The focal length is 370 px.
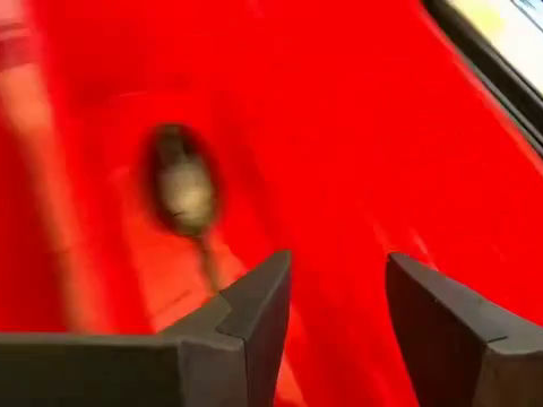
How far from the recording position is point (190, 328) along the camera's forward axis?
0.209 feet

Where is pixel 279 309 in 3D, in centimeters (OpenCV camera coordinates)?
(0.2, 2.5, 8.6)

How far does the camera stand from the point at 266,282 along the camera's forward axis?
0.273 ft

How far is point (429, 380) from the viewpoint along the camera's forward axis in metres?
0.075

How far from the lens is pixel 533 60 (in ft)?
1.245

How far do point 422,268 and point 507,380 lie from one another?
0.134ft

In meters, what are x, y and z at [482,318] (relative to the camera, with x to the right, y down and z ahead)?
(0.038, 0.021, 0.063)

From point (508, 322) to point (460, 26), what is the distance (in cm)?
41.6

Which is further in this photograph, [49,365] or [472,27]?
[472,27]

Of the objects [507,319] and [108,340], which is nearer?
[108,340]

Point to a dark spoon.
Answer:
(183, 193)

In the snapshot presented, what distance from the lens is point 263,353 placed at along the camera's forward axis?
0.234 feet

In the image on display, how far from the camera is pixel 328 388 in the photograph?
0.623 ft

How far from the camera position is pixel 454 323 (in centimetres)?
6.4

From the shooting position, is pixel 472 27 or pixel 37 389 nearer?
pixel 37 389

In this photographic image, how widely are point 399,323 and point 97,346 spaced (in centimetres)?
7.6

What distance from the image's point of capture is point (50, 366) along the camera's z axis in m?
0.037
